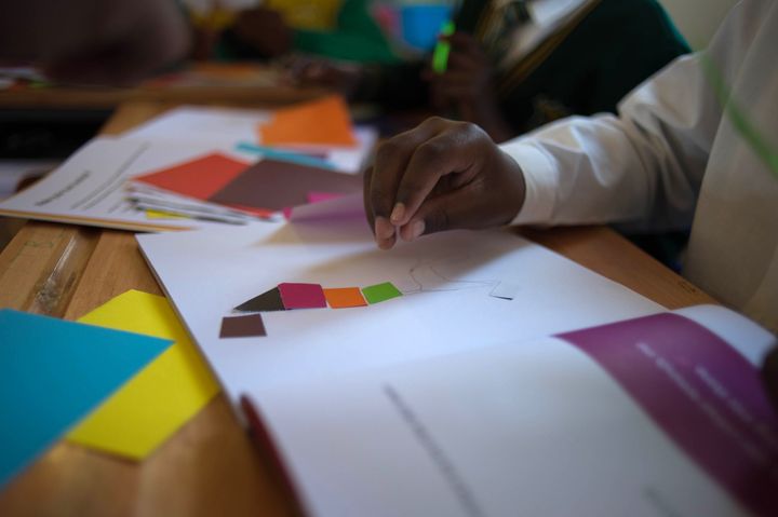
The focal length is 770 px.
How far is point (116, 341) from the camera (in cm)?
38.0
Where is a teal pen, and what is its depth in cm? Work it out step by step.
Pixel: (284, 155)
Opposite edges: (236, 146), (335, 167)
Size in the image = sqrt((335 - 236)^2 + (167 - 146)^2) = 101 px
Physical size ≈ 9.2 cm
Distance = focal length * physical size / size in the image = 770 * 9.2 / 101 = 70.1 cm
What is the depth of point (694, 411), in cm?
33.1
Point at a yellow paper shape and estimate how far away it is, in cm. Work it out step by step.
Pixel: (151, 385)
Opposite edges: (132, 457), (162, 297)
Size in the image = sqrt((162 - 132)^2 + (457 - 297)^2) = 163 px
Physical size ≈ 7.5 cm
Distance = focal length * physical size / size in the image = 770 * 7.5 / 163 = 35.4 cm
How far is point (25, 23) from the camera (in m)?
0.318
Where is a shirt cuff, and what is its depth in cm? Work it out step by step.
Pixel: (534, 182)
Opposite edges: (525, 140), (541, 223)
Size in the image = sqrt((541 - 525)^2 + (223 - 140)^2) = 85 px
Physical size ≈ 5.7 cm
Distance = focal length * physical size / size in the image = 770 * 5.7 / 85 = 51.6 cm
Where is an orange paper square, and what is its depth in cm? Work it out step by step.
Pixel: (310, 124)
Opposite edges: (258, 130), (350, 120)
Size in the image = sqrt((350 - 258)^2 + (130 - 120)^2) = 93 px
Physical size ≈ 9.6 cm
Distance = focal length * physical size / size in the image = 770 * 9.6 / 93 = 79.5 cm
